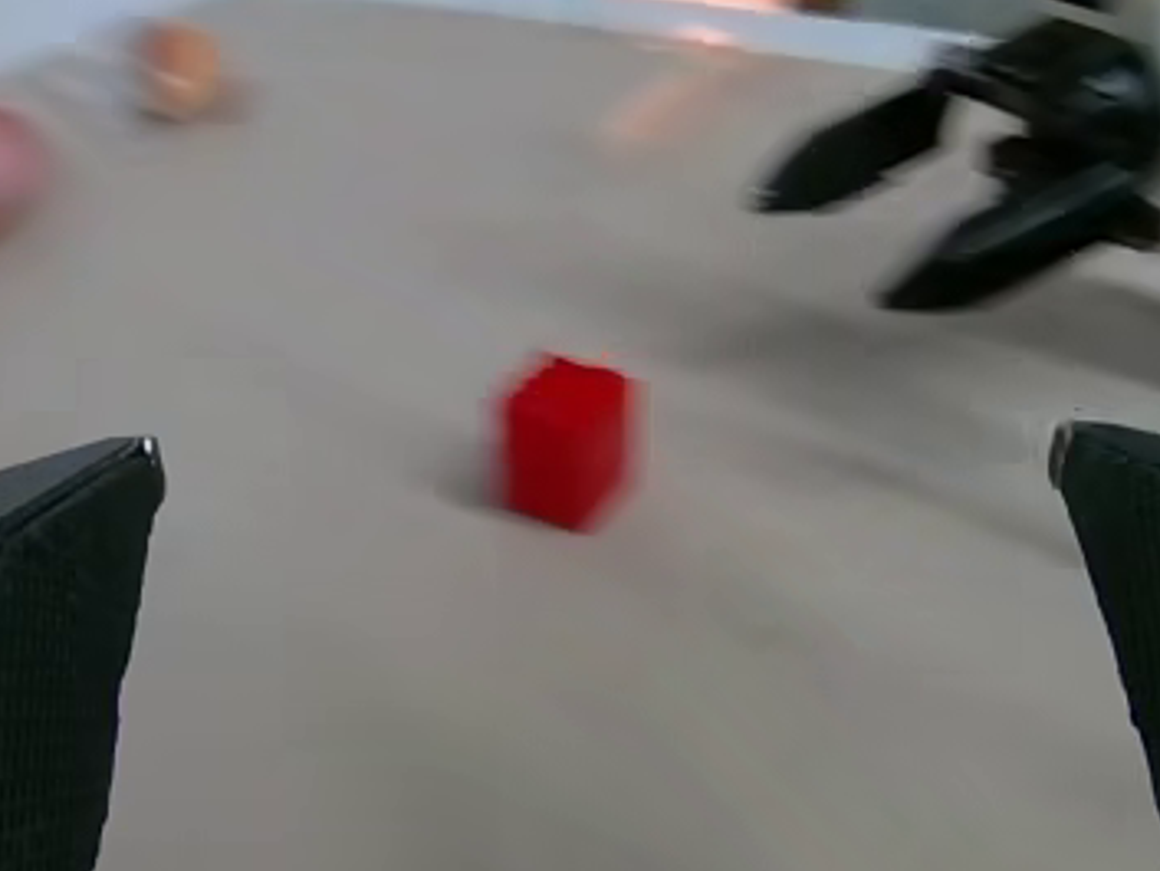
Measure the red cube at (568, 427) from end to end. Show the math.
Physical span ≈ 4.6 cm
Opposite edges: (548, 521), (582, 363)
Span in pixels = √((582 - 548)² + (521 - 363)²) = 162 px
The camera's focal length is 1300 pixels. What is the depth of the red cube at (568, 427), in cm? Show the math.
Depth = focal length × physical span / span in pixels = 1300 × 4.6 / 162 = 36.9 cm
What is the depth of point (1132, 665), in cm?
9.2
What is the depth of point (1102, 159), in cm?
36.5
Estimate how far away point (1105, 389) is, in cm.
42.4
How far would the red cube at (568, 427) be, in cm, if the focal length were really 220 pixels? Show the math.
Depth = focal length × physical span / span in pixels = 220 × 4.6 / 162 = 6.2 cm
